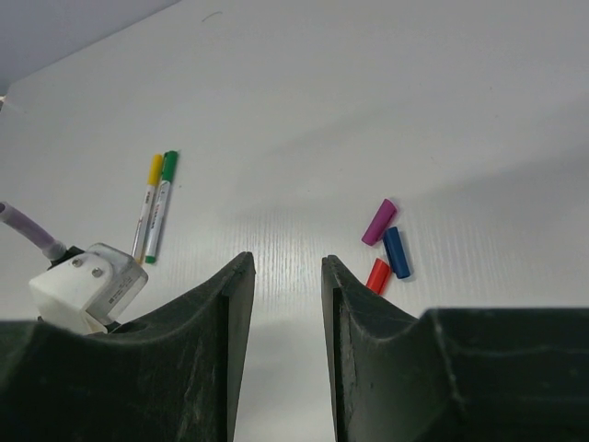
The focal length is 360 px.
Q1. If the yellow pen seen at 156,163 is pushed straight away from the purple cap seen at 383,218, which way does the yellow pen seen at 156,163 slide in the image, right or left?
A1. Left.

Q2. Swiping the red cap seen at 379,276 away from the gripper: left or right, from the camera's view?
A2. Right.

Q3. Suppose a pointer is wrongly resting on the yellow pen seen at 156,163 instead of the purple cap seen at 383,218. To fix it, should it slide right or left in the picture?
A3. Right.

